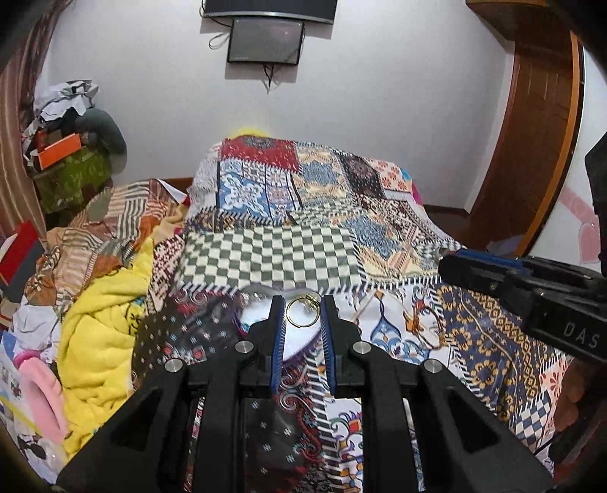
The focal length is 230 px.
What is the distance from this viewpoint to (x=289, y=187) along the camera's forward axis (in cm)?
62.8

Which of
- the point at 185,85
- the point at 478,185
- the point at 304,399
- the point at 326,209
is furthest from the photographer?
the point at 478,185

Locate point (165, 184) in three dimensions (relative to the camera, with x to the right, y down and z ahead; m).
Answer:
(-0.538, -0.233, 0.771)

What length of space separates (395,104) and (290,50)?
78.5 cm

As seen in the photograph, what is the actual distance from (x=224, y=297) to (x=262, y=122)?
1.292 m

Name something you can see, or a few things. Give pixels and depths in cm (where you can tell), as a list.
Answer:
- purple heart-shaped tin [255,294]: 25.5 cm
- wooden door [531,151]
- patchwork bedspread [288,258]: 32.0 cm
- yellow blanket [98,325]
- thin gold ring [288,313]

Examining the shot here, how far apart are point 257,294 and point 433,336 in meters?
0.241

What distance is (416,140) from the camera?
4.920 ft

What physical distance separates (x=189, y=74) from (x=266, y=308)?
1.408 m

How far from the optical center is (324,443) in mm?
144

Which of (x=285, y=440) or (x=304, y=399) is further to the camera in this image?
(x=304, y=399)

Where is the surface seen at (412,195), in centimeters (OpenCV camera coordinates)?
(41.2, -18.8, 81.2)

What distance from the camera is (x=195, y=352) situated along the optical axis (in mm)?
212

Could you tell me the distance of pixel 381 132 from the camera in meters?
1.430

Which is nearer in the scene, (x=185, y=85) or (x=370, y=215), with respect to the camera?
(x=370, y=215)

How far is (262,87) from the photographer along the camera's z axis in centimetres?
111.8

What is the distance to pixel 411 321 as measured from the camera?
278mm

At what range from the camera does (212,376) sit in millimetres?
61
